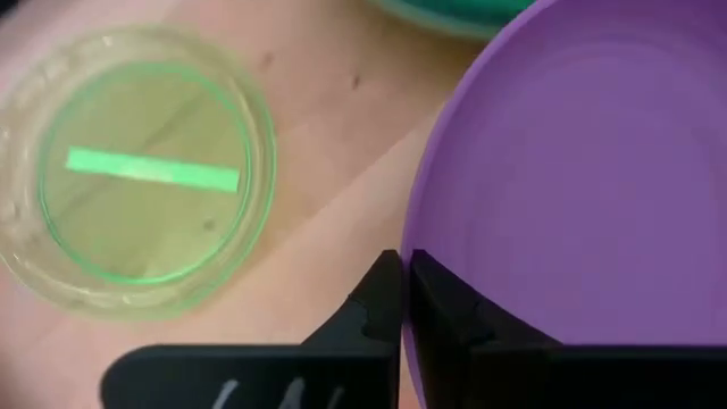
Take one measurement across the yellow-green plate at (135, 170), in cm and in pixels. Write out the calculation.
True size ≈ 16.5 cm
Opposite edges: (137, 27), (137, 317)
Size in pixels = 317 - 27 = 290 px
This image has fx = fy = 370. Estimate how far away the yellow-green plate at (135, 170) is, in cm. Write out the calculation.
Depth = focal length × true size / size in pixels = 370 × 16.5 / 290 = 21.1 cm
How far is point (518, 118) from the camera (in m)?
0.123
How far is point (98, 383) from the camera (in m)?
0.198
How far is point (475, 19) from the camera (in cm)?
16.0
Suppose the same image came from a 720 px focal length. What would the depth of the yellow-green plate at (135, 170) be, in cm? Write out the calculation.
Depth = focal length × true size / size in pixels = 720 × 16.5 / 290 = 41.0 cm
